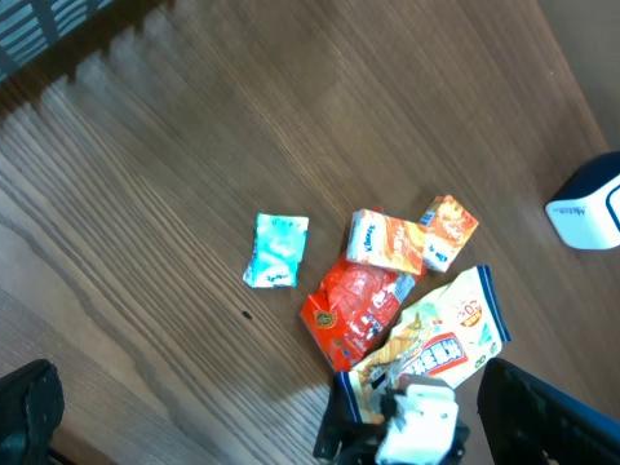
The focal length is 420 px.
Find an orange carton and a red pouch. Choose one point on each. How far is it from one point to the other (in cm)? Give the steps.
Orange carton: pixel (448, 224), depth ≈ 46.8 cm
Red pouch: pixel (354, 304), depth ≈ 43.0 cm
Difference across the image ≈ 14.0 cm
Depth difference = 46.8 − 43.0 = 3.8 cm
Total distance = √(difference across the image² + depth difference²) = √(14.0² + 3.8²) = 14.5 cm
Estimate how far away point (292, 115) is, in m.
0.42
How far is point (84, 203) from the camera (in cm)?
37.0
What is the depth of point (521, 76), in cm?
51.6
